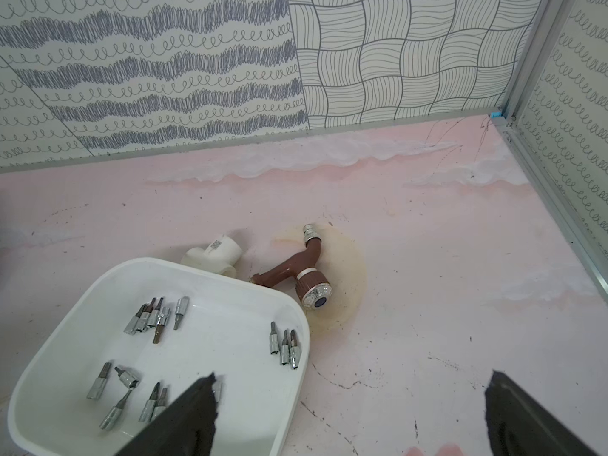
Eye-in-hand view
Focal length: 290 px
State the lateral offset of the brown pipe fitting at (313, 288) with respect to the gripper tips.
a: 4.0 cm to the right b: 4.0 cm to the left
Answer: b
how far till the fingertips are even with the brown pipe fitting at (313, 288)
a: 19.2 cm b: 38.0 cm c: 75.2 cm d: 148.9 cm
Answer: a
